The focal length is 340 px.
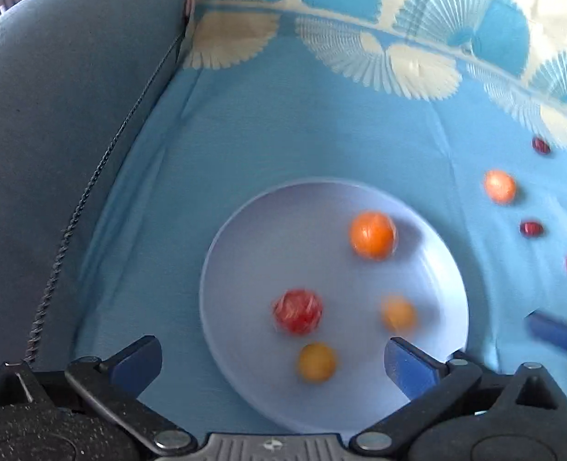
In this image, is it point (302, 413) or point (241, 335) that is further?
point (241, 335)

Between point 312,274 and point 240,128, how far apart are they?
7.04 inches

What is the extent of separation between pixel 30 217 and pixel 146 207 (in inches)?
4.57

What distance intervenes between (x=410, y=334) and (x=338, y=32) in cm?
44.9

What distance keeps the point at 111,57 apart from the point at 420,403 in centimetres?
33.3

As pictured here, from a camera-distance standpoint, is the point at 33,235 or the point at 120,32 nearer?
the point at 33,235

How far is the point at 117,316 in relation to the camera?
8.58 inches

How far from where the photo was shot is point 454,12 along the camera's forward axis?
424 millimetres

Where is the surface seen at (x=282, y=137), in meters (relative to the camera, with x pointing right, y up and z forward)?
(0.000, 0.096, 0.343)

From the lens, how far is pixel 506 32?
0.43 m

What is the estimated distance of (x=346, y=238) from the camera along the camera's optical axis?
0.890ft

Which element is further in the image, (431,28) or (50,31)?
(431,28)

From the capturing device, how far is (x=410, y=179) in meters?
0.33

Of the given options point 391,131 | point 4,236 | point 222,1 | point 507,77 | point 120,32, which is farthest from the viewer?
point 507,77

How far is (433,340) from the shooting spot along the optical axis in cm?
22.8

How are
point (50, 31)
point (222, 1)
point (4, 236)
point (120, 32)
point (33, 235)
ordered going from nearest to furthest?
point (4, 236) → point (33, 235) → point (50, 31) → point (120, 32) → point (222, 1)

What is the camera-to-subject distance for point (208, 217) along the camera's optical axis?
28.0cm

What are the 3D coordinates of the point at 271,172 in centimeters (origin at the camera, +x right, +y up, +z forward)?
(-1.1, 5.4, 31.5)

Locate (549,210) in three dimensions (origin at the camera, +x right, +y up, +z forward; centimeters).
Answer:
(33.7, 3.3, 33.7)

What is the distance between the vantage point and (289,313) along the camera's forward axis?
0.700 feet

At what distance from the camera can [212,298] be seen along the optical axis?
218 mm

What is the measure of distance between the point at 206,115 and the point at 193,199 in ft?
0.38

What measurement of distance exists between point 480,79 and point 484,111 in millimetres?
100
